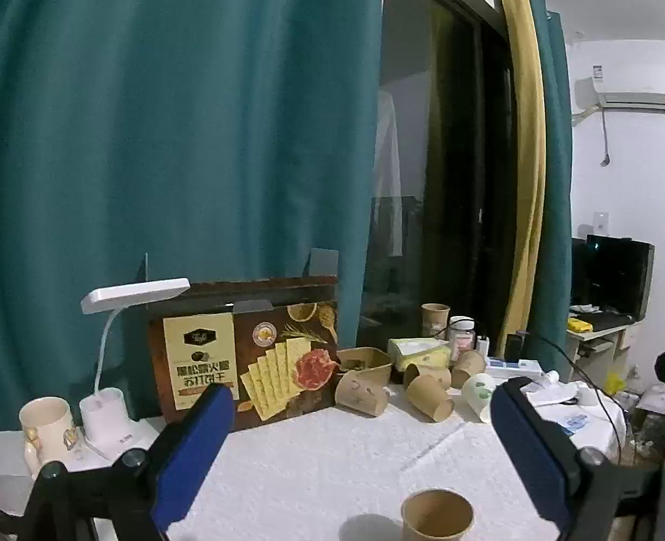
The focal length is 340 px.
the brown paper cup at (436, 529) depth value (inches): 10.9
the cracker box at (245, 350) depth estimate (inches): 20.2
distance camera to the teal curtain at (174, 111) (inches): 19.2
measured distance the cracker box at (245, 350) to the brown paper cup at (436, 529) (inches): 15.0
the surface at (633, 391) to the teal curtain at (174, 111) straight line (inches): 103.9
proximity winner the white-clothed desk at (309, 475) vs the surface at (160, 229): white-clothed desk at (309, 475)
